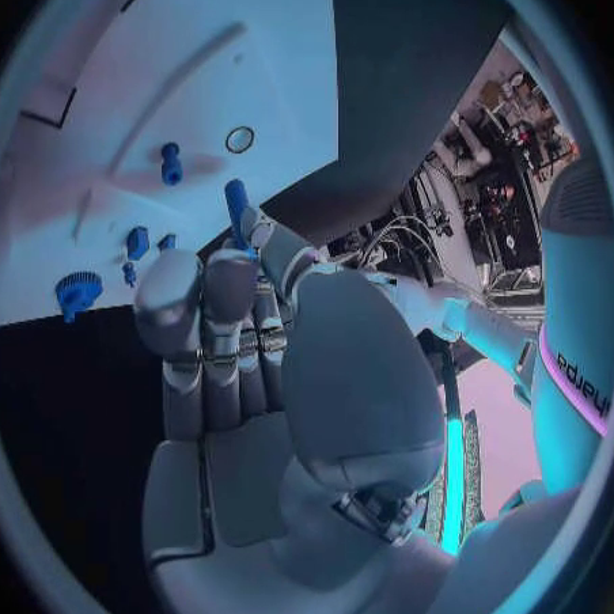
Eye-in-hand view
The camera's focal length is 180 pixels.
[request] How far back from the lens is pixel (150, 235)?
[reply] The distance between the lens and pixel (150, 235) is 0.140 m.
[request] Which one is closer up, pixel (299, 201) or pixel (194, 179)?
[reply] For pixel (299, 201) versus pixel (194, 179), closer to the camera is pixel (194, 179).
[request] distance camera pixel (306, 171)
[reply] The distance from the camera to pixel (306, 171) is 0.199 m.
